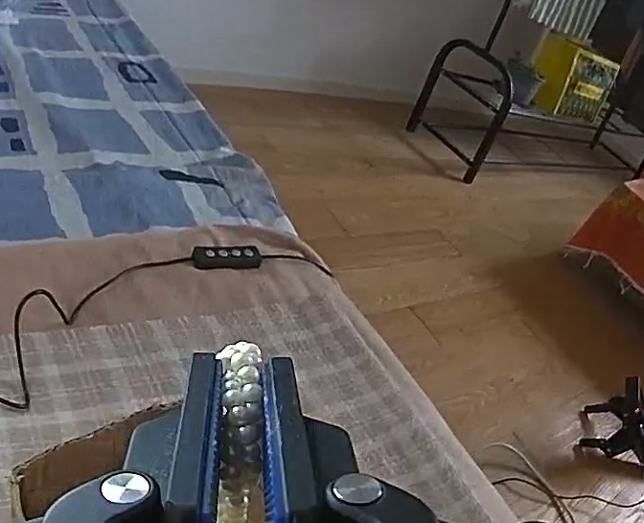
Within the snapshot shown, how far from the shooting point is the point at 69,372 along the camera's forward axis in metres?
0.402

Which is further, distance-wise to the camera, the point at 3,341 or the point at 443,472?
the point at 443,472

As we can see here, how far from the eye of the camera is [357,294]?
3.872 ft

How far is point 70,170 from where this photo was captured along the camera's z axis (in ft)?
2.041

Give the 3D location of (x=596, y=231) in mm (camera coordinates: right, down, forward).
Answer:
(786, -74, 1554)

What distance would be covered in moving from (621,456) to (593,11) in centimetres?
155.0

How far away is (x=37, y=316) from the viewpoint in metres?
0.429

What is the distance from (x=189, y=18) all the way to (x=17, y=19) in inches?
27.39

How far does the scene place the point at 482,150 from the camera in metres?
1.766

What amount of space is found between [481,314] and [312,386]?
0.880m

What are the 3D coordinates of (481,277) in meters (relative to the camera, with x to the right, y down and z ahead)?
(0.391, 0.041, 1.409)

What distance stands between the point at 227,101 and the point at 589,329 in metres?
1.202

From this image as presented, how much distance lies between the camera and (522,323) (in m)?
1.318

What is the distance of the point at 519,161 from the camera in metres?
2.160

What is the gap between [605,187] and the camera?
2399 millimetres

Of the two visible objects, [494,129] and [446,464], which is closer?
[446,464]

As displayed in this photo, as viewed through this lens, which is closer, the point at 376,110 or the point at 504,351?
the point at 504,351
